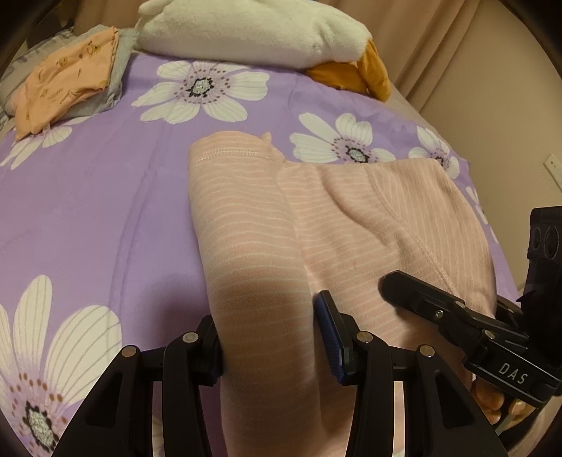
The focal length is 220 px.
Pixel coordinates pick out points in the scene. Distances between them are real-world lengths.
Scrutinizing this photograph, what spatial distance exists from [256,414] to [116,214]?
186 mm

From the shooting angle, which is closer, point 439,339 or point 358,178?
point 439,339

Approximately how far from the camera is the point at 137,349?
0.214 ft

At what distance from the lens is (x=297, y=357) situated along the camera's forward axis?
0.08 m

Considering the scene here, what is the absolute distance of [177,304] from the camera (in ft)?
0.44

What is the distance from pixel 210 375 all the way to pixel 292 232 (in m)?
0.08

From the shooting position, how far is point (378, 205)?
14.0 cm

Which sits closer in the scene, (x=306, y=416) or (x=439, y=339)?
(x=306, y=416)

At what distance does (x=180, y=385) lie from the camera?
0.168 feet

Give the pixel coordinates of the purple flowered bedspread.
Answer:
(87,197)

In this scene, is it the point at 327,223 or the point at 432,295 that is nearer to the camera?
the point at 432,295

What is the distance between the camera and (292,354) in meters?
0.08

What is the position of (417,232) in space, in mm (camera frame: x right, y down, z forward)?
(91, -6, 123)

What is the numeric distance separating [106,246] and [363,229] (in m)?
0.20

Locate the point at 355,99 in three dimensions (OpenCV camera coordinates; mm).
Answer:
(158, -297, 364)

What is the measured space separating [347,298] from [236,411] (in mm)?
85

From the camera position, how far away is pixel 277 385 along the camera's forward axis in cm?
7.3

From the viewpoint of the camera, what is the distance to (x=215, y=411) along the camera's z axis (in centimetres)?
10.1
